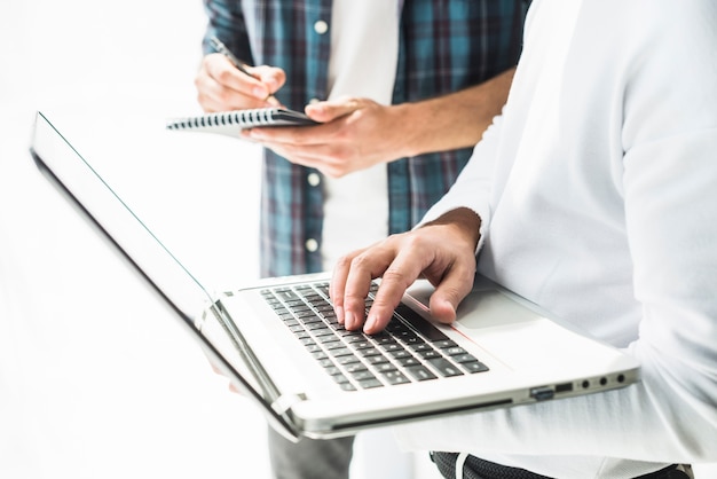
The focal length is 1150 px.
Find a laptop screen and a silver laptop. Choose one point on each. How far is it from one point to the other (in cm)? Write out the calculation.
Laptop screen: at (155, 264), depth ≈ 74.7 cm
Silver laptop: at (338, 360), depth ≈ 76.1 cm
Offset in the image plane ≈ 13.5 cm
Depth offset = 76.1 - 74.7 = 1.4 cm
Total distance = √(offset in the image plane² + depth offset²) = √(13.5² + 1.4²) = 13.6 cm
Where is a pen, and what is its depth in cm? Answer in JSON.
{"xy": [233, 59], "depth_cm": 136.4}
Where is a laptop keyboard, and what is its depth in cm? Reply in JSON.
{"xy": [369, 351], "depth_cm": 77.6}
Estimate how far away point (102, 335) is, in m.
1.676
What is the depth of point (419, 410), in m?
0.692
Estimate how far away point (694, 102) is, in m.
0.697
